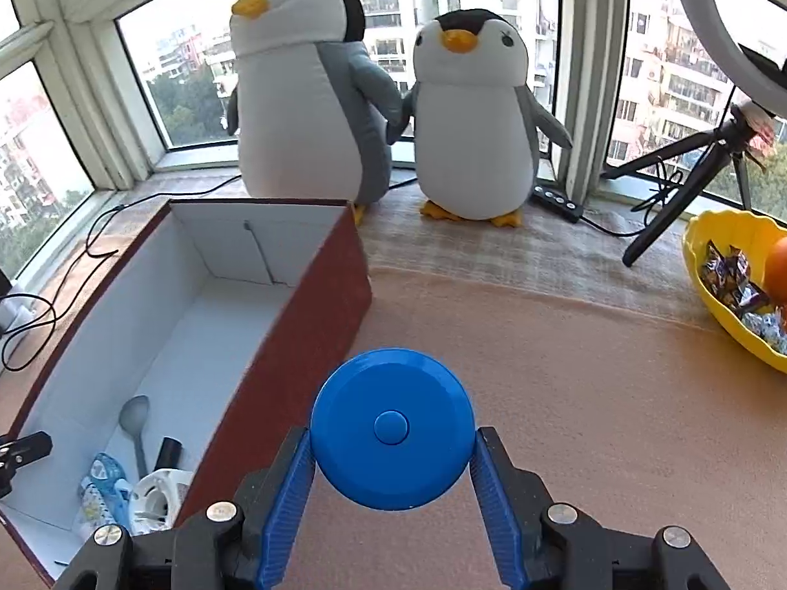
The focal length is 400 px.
In reality, the round blue disc at (390, 419) is 4.8 cm wide.
As far as I can tell, the round blue disc at (390, 419) is 11.1 cm from the camera.
